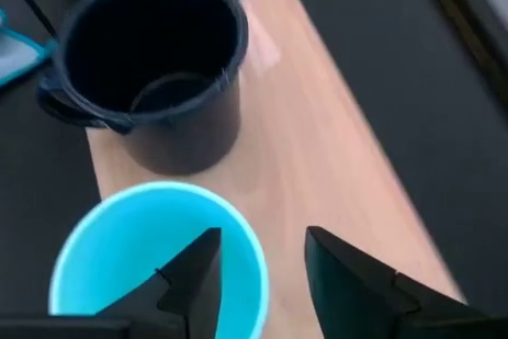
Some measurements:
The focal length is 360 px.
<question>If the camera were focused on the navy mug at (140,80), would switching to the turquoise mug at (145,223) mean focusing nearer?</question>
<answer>yes</answer>
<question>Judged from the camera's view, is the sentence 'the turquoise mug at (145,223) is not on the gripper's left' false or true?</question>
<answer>false</answer>
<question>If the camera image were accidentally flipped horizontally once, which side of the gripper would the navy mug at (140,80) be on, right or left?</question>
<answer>right</answer>
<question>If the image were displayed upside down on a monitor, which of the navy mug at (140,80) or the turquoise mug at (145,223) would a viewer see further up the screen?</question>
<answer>the turquoise mug</answer>
